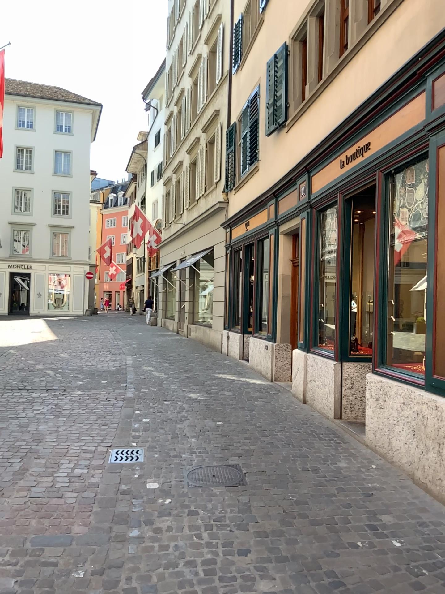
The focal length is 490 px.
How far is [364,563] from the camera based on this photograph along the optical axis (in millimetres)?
2861

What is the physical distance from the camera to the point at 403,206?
478 cm

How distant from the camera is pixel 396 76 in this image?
4.48m

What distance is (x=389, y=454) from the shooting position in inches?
180

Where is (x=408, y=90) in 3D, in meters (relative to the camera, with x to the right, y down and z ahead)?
(1.66, -1.84, 4.43)

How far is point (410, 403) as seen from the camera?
168 inches

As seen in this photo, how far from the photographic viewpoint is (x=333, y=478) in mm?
4156

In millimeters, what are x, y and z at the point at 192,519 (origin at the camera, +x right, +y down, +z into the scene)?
(-212, 1532, 3371)

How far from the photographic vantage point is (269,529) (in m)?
3.26

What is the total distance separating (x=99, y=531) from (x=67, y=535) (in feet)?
0.66

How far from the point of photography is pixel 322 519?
340cm

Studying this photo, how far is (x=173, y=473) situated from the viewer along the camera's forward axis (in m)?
4.24

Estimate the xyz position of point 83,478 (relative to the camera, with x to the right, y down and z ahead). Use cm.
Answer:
(-115, 150, 405)

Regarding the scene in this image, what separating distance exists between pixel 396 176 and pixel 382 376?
6.37 feet
